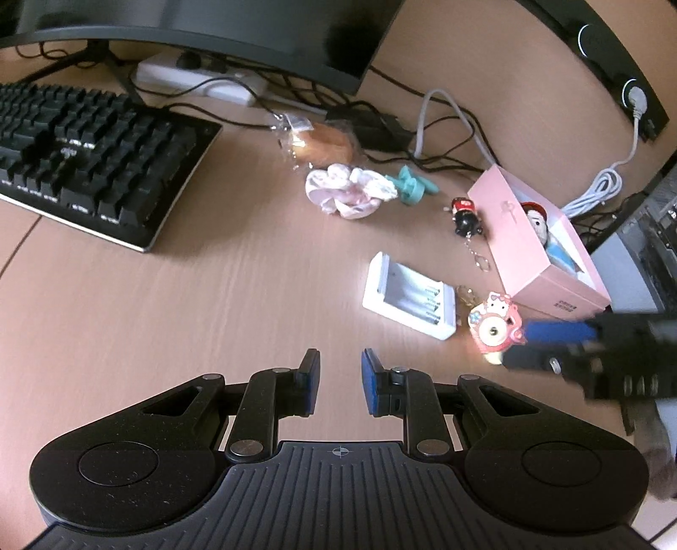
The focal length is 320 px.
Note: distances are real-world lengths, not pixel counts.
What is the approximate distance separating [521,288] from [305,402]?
1.013ft

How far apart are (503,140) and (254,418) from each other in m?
0.525

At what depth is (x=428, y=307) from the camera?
0.828ft

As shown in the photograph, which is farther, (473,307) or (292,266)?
(473,307)

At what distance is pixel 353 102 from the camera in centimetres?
39.9

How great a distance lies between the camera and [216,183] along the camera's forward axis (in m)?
0.254

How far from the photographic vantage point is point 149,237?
0.178 meters

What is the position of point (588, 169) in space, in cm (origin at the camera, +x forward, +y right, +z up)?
(43.0, 46.6, 20.5)

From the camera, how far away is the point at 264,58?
238mm

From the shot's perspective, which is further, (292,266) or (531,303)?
(531,303)

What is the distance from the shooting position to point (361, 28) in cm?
21.7

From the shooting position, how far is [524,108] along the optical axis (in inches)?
14.94

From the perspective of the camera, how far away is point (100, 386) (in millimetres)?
131

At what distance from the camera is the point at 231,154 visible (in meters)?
0.285

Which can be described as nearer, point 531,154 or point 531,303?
point 531,303

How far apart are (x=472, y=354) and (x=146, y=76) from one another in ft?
1.667

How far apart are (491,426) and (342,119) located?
381 mm

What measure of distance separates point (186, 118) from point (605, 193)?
0.654 meters

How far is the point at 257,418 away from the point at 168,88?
1.394 ft

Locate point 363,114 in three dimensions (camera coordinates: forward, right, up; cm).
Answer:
(37.6, 3.2, 21.6)

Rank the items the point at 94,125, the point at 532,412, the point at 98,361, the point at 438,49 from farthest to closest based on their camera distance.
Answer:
the point at 438,49, the point at 94,125, the point at 98,361, the point at 532,412

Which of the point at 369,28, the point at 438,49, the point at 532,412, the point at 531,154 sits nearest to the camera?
the point at 532,412

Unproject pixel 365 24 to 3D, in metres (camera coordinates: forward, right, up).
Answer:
(0.214, 0.023, 0.226)
